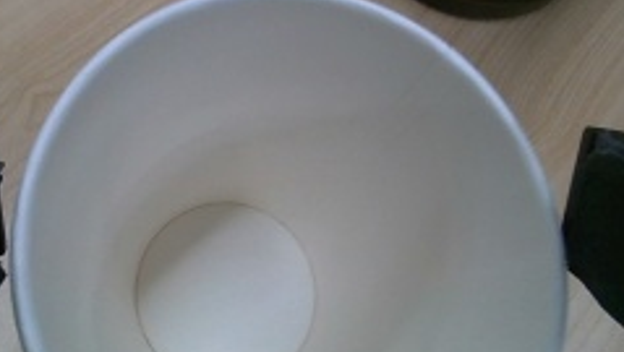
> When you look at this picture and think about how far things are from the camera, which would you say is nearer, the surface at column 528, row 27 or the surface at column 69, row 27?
The surface at column 69, row 27
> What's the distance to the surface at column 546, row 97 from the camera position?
Roughly 9.7 inches
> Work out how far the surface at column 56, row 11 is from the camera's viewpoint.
Roughly 8.1 inches
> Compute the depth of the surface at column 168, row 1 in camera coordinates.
Roughly 8.6 inches
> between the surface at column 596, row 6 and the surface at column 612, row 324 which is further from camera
The surface at column 596, row 6
